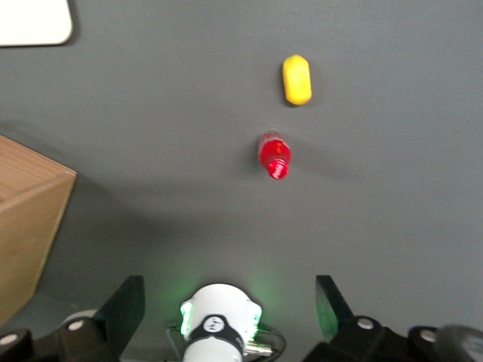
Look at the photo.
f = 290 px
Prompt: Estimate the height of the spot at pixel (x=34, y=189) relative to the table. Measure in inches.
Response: 4.4

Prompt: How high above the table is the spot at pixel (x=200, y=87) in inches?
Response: 0.0

